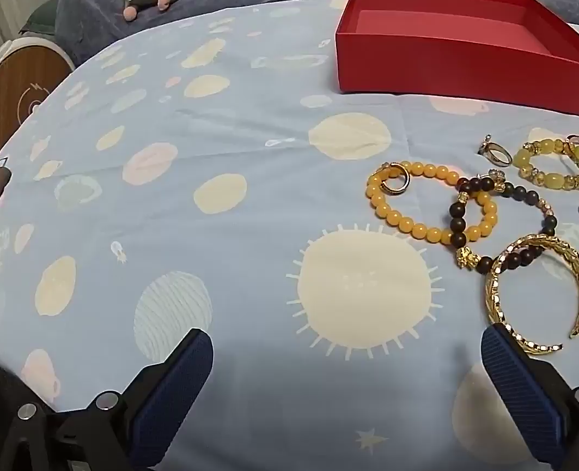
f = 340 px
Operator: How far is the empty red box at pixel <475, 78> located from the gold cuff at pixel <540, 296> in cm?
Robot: 16.7cm
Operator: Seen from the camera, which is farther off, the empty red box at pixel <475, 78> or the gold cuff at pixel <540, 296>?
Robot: the empty red box
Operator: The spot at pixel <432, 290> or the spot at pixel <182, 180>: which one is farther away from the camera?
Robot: the spot at pixel <182, 180>
